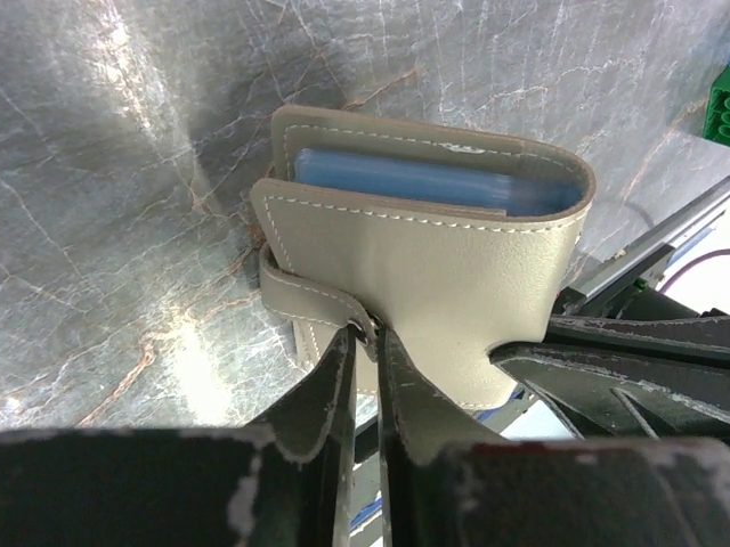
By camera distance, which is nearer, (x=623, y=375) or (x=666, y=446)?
(x=666, y=446)

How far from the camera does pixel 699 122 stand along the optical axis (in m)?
0.374

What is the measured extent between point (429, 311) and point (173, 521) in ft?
0.365

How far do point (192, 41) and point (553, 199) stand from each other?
0.086 metres

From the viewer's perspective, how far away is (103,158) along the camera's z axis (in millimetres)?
107

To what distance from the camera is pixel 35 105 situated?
0.095m

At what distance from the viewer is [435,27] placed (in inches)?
5.92

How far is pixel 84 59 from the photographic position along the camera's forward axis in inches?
3.78

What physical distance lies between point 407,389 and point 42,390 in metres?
0.096

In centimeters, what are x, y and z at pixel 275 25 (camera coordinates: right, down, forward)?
(-2.1, -5.9, 11.7)

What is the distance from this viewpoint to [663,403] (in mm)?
144

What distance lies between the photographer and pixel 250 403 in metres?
0.184

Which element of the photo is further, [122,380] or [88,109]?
[122,380]

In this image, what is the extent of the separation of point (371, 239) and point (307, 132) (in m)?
0.029

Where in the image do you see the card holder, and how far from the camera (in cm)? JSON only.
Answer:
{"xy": [429, 274], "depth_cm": 12.3}

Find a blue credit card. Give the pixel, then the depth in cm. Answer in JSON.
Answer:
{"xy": [418, 182], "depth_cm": 11.4}

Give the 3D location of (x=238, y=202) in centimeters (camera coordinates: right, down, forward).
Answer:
(-3.4, -2.0, 13.6)

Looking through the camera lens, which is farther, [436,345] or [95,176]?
[436,345]

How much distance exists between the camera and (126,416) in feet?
0.486
